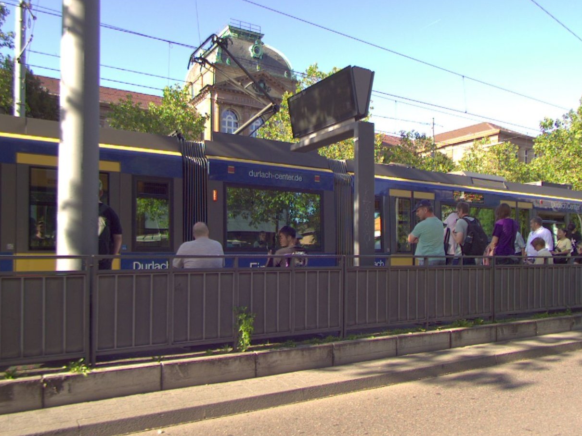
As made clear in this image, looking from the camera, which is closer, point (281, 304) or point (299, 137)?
point (281, 304)

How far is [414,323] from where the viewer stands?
624 cm

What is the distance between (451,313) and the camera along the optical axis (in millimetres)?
6654

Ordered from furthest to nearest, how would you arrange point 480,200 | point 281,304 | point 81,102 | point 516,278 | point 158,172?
1. point 480,200
2. point 158,172
3. point 516,278
4. point 281,304
5. point 81,102

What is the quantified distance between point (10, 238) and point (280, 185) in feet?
16.1

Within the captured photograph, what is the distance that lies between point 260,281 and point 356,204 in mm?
1973

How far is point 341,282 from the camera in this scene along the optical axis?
5615 millimetres

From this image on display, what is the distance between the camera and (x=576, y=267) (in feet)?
28.1

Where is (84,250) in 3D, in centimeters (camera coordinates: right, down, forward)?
(-191, 28, 427)

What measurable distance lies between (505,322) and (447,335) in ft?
4.05

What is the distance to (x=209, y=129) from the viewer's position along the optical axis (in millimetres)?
9270

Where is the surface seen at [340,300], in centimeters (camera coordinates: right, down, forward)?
(59, 95, 564)

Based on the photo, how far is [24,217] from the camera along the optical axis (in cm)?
709

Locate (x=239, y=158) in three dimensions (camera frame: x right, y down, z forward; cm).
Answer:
(-101, -110, 916)

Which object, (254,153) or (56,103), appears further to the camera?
(254,153)

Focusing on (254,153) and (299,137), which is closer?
(299,137)

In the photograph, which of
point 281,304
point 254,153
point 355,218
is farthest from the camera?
point 254,153

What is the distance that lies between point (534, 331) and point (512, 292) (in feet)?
2.20

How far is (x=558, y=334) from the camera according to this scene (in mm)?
7310

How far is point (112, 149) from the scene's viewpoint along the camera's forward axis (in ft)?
25.6

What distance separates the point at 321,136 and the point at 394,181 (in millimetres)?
4611

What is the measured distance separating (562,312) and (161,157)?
7199 millimetres

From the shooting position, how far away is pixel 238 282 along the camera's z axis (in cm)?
490
